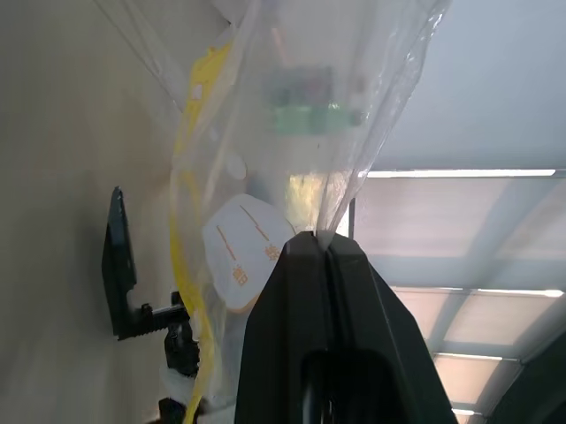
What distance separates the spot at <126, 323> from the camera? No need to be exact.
About 19 cm.
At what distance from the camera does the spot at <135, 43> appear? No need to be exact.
22 cm, roughly.
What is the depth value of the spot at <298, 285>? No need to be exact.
Looks like 7 cm.
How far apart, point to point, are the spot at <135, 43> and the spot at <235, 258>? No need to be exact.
Approximately 17 cm.
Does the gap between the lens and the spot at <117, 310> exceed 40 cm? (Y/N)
N
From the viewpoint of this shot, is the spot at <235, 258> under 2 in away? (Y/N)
N
